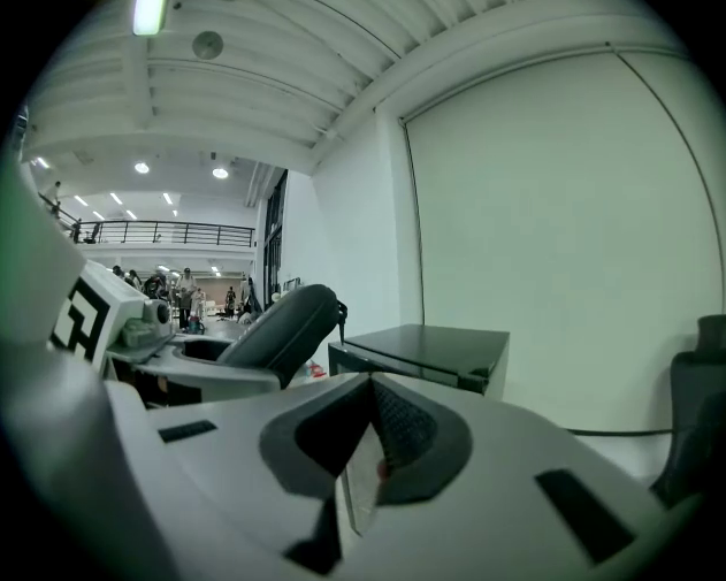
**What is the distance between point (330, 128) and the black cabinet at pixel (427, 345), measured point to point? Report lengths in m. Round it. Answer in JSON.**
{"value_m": 2.0}

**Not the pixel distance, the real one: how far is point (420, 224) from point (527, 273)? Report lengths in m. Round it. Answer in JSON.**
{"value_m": 0.7}

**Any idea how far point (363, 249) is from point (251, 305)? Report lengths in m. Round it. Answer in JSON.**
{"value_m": 5.2}

